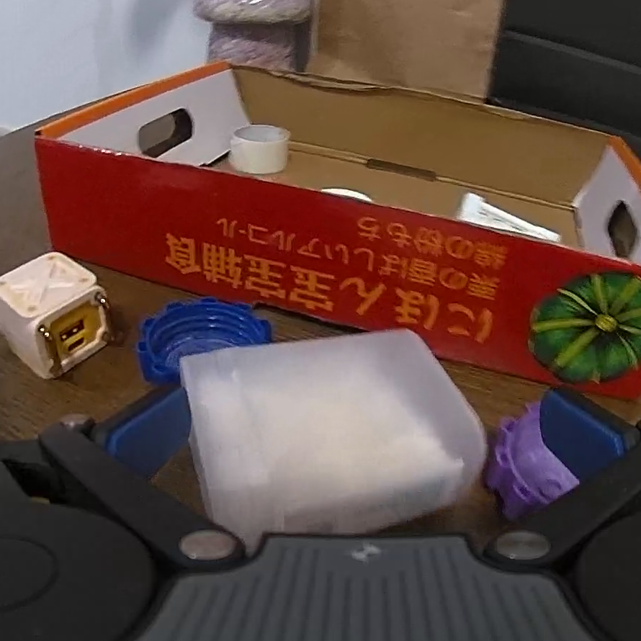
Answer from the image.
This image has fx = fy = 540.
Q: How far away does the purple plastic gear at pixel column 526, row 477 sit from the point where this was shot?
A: about 6.3 inches
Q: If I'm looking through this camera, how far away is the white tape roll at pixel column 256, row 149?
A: about 15.3 inches
